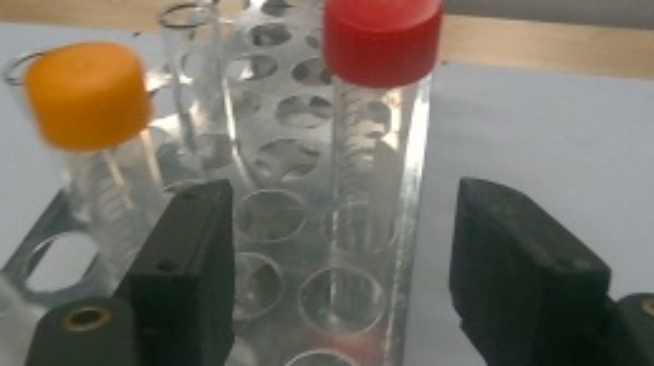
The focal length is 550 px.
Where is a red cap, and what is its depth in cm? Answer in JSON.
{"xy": [382, 8], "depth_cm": 9.5}
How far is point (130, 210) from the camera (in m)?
0.113
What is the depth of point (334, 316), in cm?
12.3
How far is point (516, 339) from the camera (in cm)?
8.1
